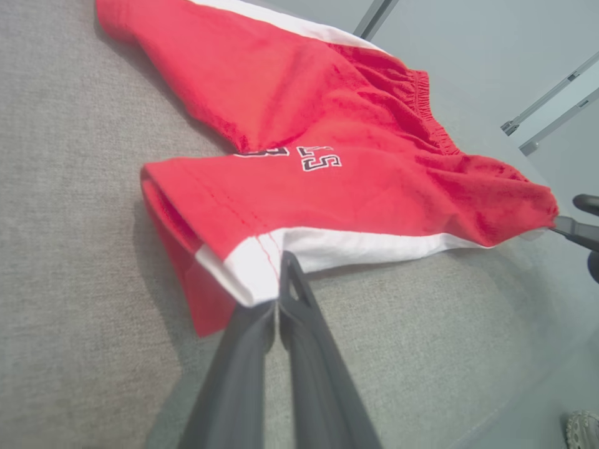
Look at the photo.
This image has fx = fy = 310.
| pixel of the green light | Not in view |
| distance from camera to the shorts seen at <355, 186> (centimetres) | 18 |
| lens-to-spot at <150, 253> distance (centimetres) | 13 |
